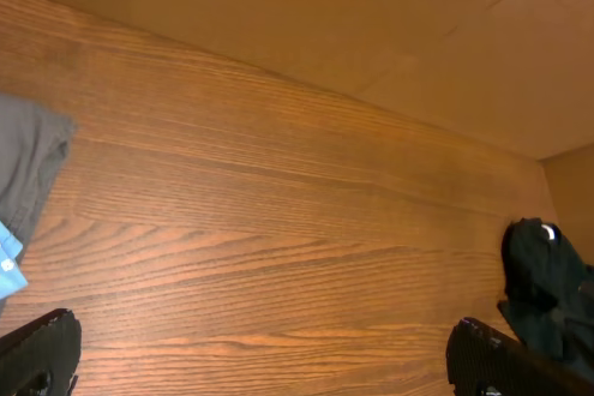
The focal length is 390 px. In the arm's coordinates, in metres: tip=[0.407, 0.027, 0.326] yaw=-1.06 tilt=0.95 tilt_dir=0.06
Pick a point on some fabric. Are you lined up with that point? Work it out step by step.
Fabric: pixel (10, 136)
Going straight down, the gripper lands at: (77, 336)
Error right in the image ≈ -0.084 m
Error up in the image ≈ 0.148 m
Image right, in the arm's axes = (cos(yaw), sin(yaw)) = (cos(-1.06), sin(-1.06)) = (0.489, -0.872)
Image up, in the arm's axes = (-sin(yaw), cos(yaw)) = (0.872, 0.489)
Move = error right * image right + error up * image up = -0.084 * (0.489, -0.872) + 0.148 * (0.872, 0.489) = (0.088, 0.146) m
Target = tip + move = (0.407, 0.027) + (0.088, 0.146) = (0.495, 0.173) m
Distance to move = sqrt(0.088^2 + 0.146^2) = 0.170 m
Lined up (within 0.02 m)? 0.170 >= 0.02, so no
